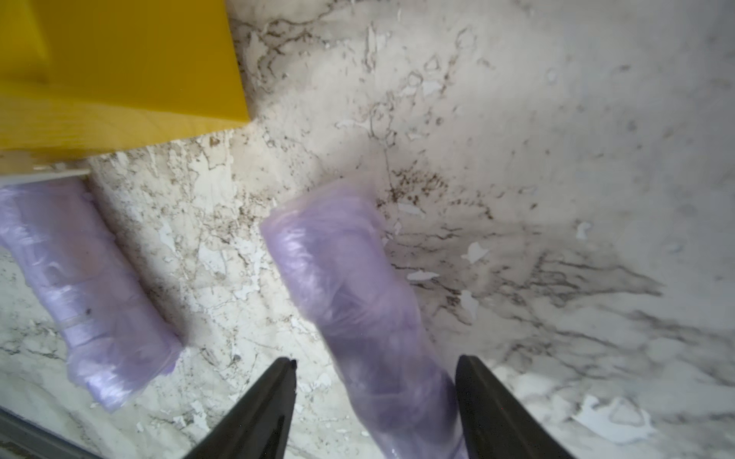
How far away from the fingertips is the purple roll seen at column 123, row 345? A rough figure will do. 12 centimetres
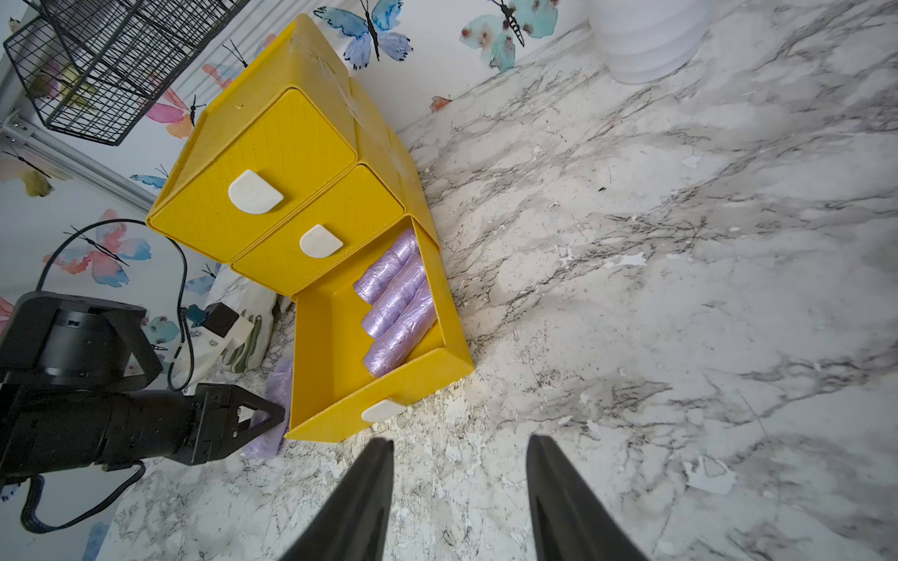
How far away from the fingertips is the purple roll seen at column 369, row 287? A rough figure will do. 31 centimetres
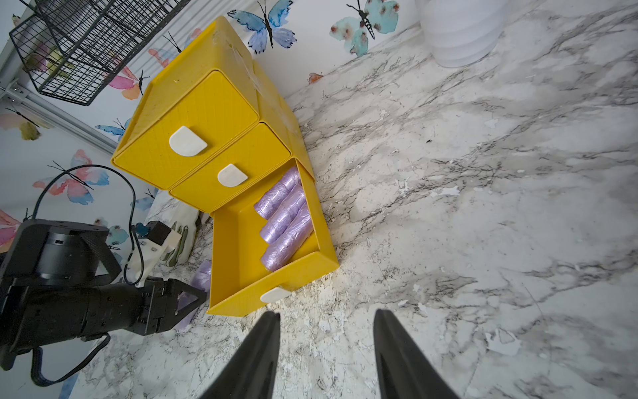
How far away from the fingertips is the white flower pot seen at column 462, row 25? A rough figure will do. 40 centimetres
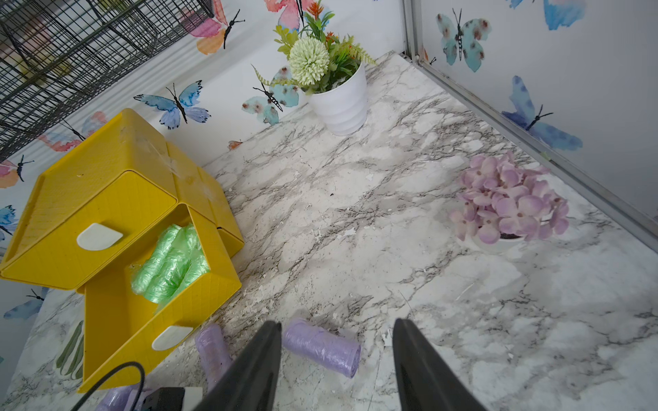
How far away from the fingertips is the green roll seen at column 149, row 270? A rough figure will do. 36 centimetres
